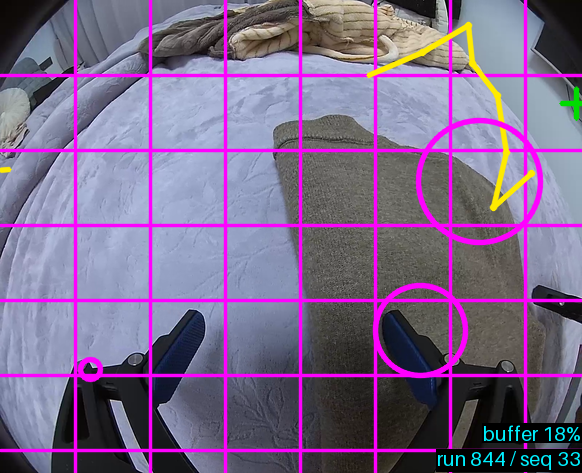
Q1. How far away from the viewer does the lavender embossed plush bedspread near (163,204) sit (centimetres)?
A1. 17.0 centimeters.

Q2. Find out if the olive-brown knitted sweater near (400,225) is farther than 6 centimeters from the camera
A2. Yes.

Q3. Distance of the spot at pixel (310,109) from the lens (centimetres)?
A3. 20.3 centimeters.

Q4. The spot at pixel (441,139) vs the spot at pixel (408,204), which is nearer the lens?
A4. The spot at pixel (408,204).

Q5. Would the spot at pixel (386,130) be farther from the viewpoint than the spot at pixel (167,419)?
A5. Yes.

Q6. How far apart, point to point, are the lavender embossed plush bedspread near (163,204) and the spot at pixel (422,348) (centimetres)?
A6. 20.6 centimeters.

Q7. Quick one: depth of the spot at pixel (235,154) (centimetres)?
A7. 18.7 centimeters.

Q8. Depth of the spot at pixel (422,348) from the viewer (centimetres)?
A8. 7.2 centimeters.

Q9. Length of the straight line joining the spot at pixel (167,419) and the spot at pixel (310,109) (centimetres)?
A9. 30.3 centimeters.

